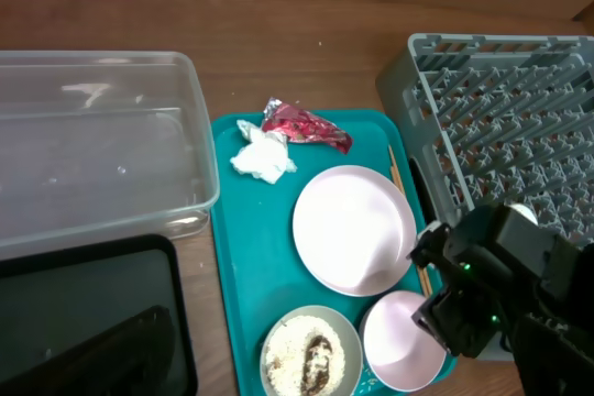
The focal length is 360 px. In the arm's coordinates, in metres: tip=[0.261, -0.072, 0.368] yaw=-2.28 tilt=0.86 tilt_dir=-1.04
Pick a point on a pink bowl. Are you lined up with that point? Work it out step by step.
Pink bowl: pixel (405, 355)
Where the gripper would land if lowered vertically: (231, 324)
Offset right in the picture ≈ 0.227 m
Offset up in the picture ≈ -0.037 m
Picture right, in the arm's axes = (cos(yaw), sin(yaw)) = (cos(-2.28), sin(-2.28)) = (-0.651, -0.759)
Picture up, in the arm's axes = (-sin(yaw), cos(yaw)) = (0.759, -0.651)
Move = offset right × picture right + offset up × picture up = 0.227 × (-0.651, -0.759) + (-0.037) × (0.759, -0.651) = (-0.176, -0.148) m
New position = tip + move = (0.261, -0.072) + (-0.176, -0.148) = (0.085, -0.220) m
Length of the move = √((-0.176)² + (-0.148)²) = 0.230 m
Lined up (within 0.02 m)? 0.230 ≥ 0.02, so no
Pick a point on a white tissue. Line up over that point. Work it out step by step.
White tissue: pixel (261, 160)
Where the gripper would land if lowered vertically: (231, 324)
Offset right in the picture ≈ 0.014 m
Offset up in the picture ≈ 0.205 m
Picture right, in the arm's axes = (cos(yaw), sin(yaw)) = (cos(-2.28), sin(-2.28)) = (-0.651, -0.759)
Picture up, in the arm's axes = (-sin(yaw), cos(yaw)) = (0.759, -0.651)
Move = offset right × picture right + offset up × picture up = 0.014 × (-0.651, -0.759) + 0.205 × (0.759, -0.651) = (0.146, -0.144) m
New position = tip + move = (0.261, -0.072) + (0.146, -0.144) = (0.407, -0.216) m
Length of the move = √(0.146² + (-0.144)²) = 0.205 m
Lined up before the move (within 0.02 m)? 0.205 ≥ 0.02, so no
